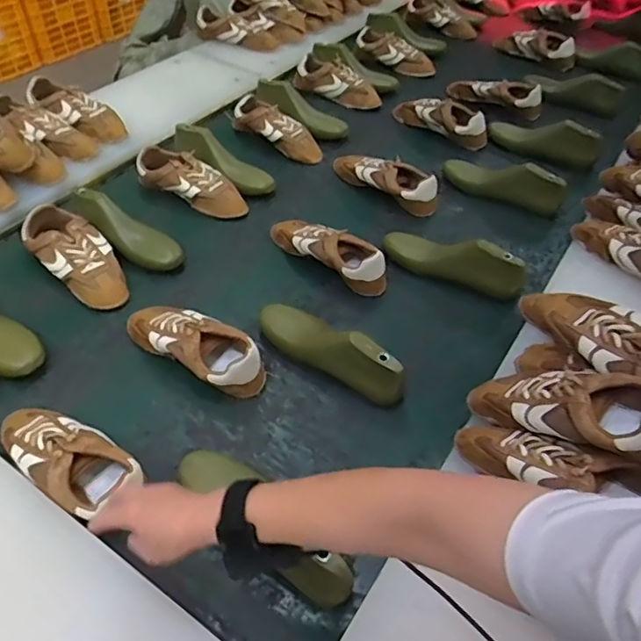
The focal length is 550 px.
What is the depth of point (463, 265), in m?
0.919
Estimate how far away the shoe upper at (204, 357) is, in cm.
80.8
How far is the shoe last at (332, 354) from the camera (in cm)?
80.7
